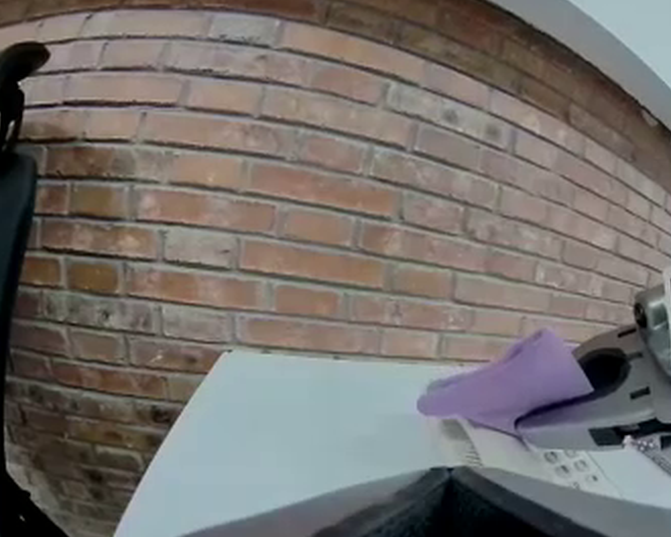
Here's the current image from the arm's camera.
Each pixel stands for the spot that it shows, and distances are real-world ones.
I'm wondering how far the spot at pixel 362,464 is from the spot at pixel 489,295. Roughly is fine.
41 centimetres.
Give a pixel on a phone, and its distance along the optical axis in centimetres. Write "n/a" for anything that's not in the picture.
586,470, 18 centimetres
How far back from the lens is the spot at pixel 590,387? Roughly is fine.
14 centimetres.
